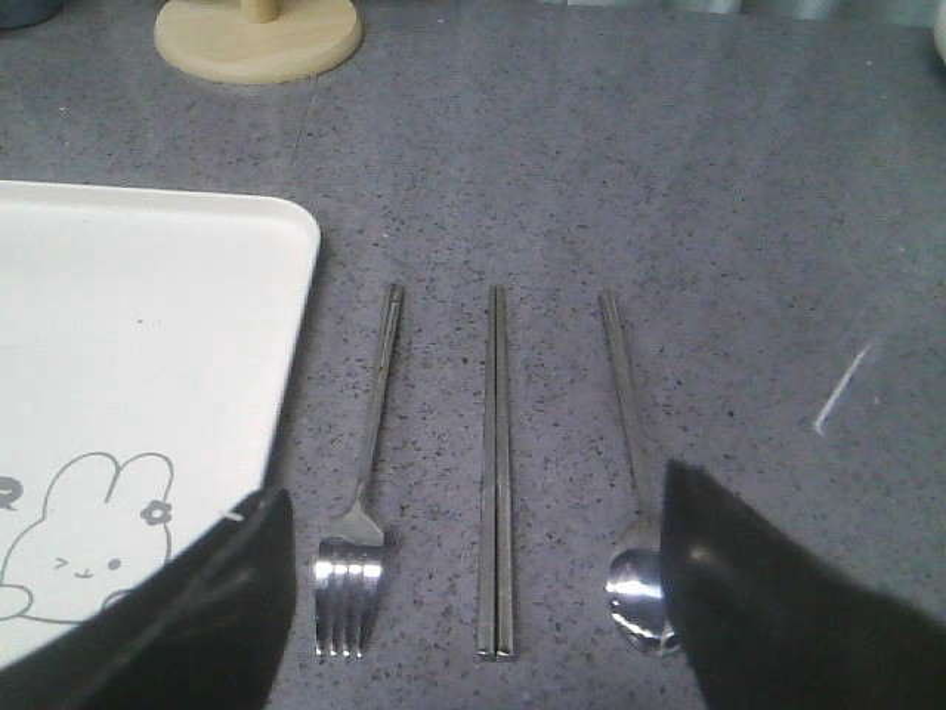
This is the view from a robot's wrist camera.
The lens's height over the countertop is twenty-seven centimetres.
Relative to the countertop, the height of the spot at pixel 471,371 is zero centimetres.
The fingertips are sixteen centimetres off the countertop.
